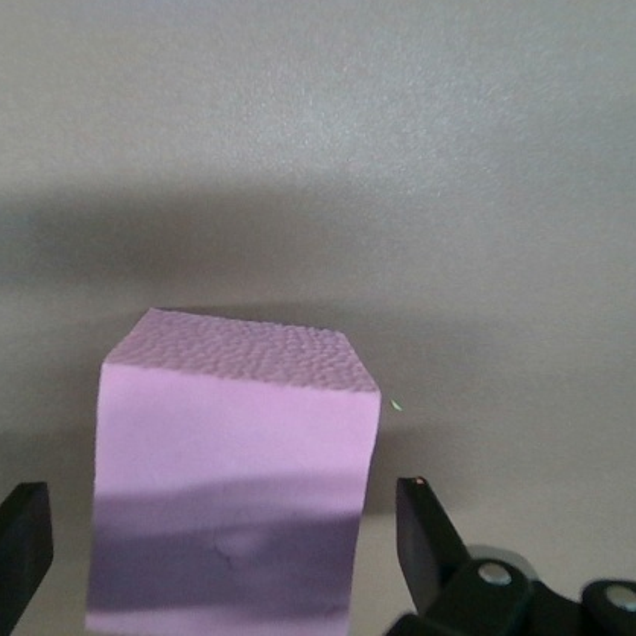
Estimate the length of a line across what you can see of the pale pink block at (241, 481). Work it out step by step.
True span ≈ 5.6 cm
Edge pixels: (97, 468), (363, 492)
Apparent span = √((363 - 97)² + (492 - 468)²) = 267 px
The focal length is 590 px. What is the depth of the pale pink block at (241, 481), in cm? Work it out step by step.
Distance from the camera = focal length × true span / apparent span = 590 × 5.6 / 267 = 12.4 cm
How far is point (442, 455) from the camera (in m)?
0.19
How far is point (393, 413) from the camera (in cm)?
18.5
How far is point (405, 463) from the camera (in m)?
0.19
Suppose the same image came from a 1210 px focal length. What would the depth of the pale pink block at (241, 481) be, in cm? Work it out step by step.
Distance from the camera = focal length × true span / apparent span = 1210 × 5.6 / 267 = 25.4 cm
